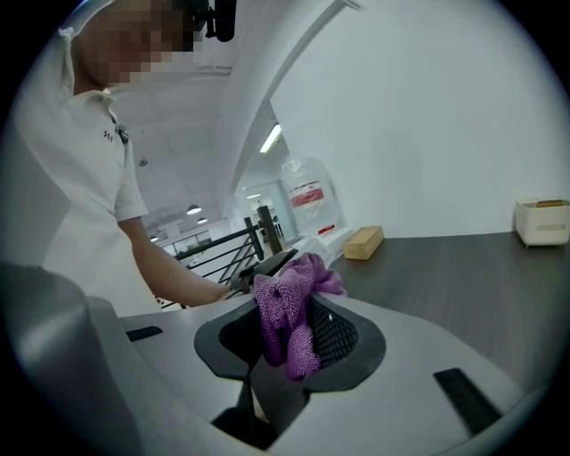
Input: the depth at the point at [243, 132]?
Output: 156 centimetres
Input: depth of the point at [400, 188]
Output: 51 centimetres
Input: Please tell me the depth of the point at [258, 194] as seen from the camera.
Output: 429 centimetres
Input: Could you work out the distance between the point at [372, 124] and the point at [289, 213]?
Output: 397 centimetres
Input: As seen in the photo, which lies farther from the camera: the point at [372, 124] or the point at [289, 213]?
Output: the point at [289, 213]
Input: What's the as-the-crow-flies distance from the point at [243, 132] to the point at [258, 194]?
Output: 277 centimetres
